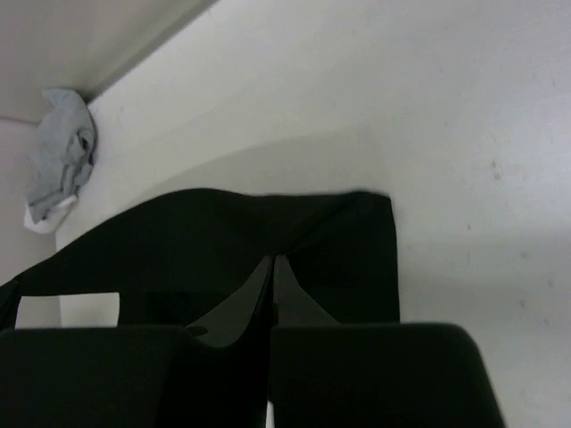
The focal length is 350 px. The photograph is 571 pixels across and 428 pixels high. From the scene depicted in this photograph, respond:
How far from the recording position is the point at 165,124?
17.50 inches

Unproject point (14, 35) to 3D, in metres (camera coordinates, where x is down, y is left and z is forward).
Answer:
(-0.234, 0.350, 0.446)

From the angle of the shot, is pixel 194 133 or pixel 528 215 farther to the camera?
pixel 194 133

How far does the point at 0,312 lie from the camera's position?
38.7cm

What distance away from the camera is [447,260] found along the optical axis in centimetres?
23.9

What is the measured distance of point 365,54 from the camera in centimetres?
27.4

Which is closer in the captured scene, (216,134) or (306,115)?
(306,115)

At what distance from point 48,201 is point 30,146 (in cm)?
21.2

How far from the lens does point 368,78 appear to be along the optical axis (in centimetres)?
27.3

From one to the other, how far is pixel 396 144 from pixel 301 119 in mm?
94

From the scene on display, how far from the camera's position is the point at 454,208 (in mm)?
236

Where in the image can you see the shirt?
(178,241)

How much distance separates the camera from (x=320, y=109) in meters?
0.301

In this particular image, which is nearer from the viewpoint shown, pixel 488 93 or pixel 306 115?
pixel 488 93

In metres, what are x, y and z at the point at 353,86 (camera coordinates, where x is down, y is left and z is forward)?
(-0.105, -0.054, 0.281)

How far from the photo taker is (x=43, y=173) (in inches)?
24.22

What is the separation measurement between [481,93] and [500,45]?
0.098 feet

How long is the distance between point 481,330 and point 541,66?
0.166 m
